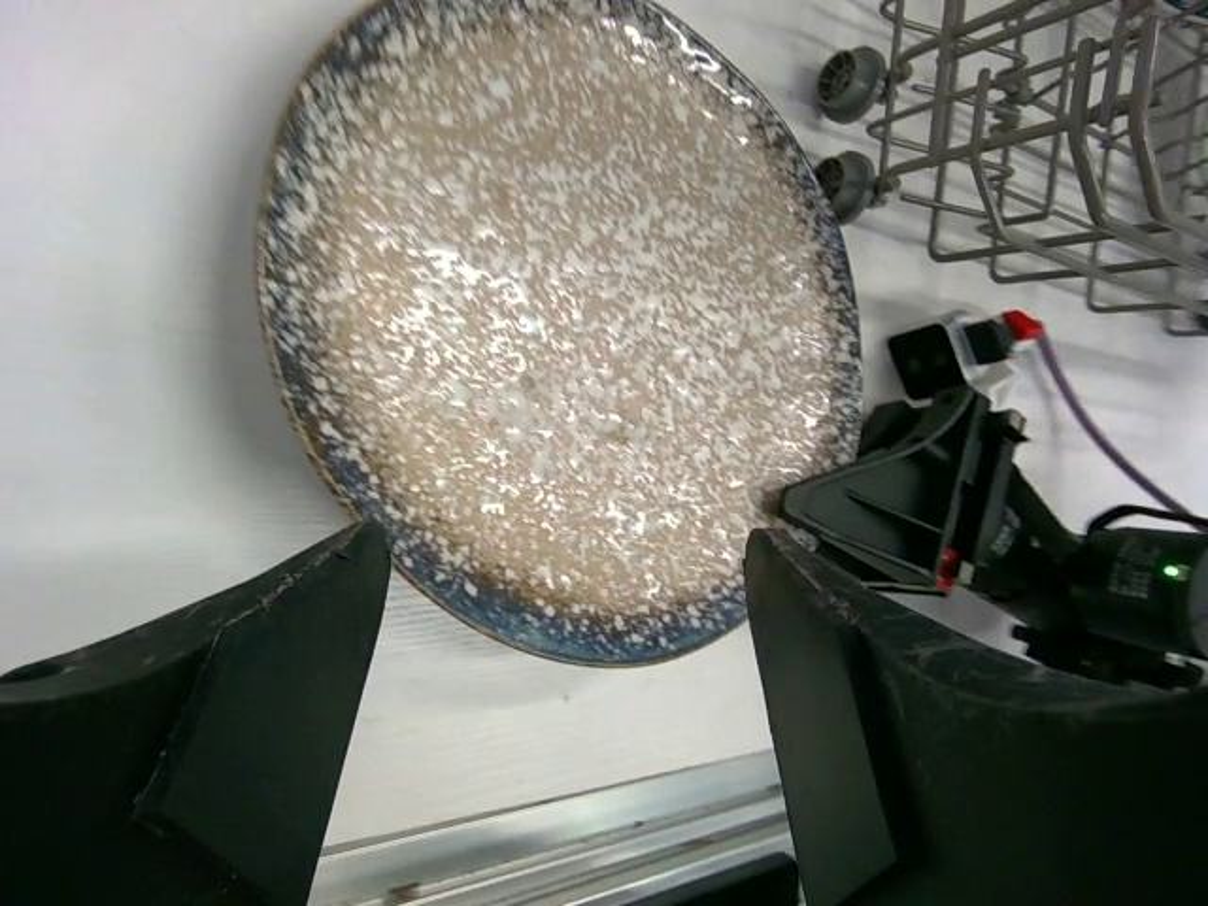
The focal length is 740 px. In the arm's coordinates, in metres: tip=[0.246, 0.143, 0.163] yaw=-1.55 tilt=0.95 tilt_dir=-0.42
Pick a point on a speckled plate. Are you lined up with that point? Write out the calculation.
Speckled plate: at (559, 301)
Where the gripper would land if lowered vertically: (403, 494)
Offset right in the image: about 0.071 m
Offset up in the image: about 0.072 m
Image right, in the arm's axes = (cos(yaw), sin(yaw)) = (cos(-1.55), sin(-1.55)) = (0.021, -1.000)
Image up, in the arm's axes = (-sin(yaw), cos(yaw)) = (1.000, 0.021)
Move = offset right * image right + offset up * image up = 0.071 * (0.021, -1.000) + 0.072 * (1.000, 0.021) = (0.073, -0.069) m
Target = tip + move = (0.246, 0.143) + (0.073, -0.069) = (0.319, 0.074) m
Distance to move = sqrt(0.073^2 + (-0.069)^2) = 0.100 m
Lined up (within 0.02 m)? 0.100 >= 0.02, so no
